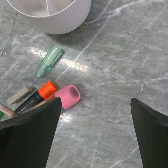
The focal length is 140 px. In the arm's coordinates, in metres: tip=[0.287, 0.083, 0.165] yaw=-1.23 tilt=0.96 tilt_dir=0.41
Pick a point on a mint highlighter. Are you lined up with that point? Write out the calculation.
Mint highlighter: at (48, 61)
Where the gripper would land if lowered straight down: (104, 98)
Error right in the image ≈ -0.122 m
Error up in the image ≈ 0.080 m
Image right, in the arm's axes = (cos(yaw), sin(yaw)) = (cos(-1.23), sin(-1.23)) = (0.334, -0.942)
Image up, in the arm's axes = (-sin(yaw), cos(yaw)) = (0.942, 0.334)
Move = error right · image right + error up · image up = -0.122 · (0.334, -0.942) + 0.080 · (0.942, 0.334) = (0.035, 0.142) m
Goal = tip + move = (0.287, 0.083) + (0.035, 0.142) = (0.322, 0.225) m
Length of the move = √(0.035² + 0.142²) = 0.146 m
Lined up (within 0.02 m)? 0.146 ≥ 0.02, so no
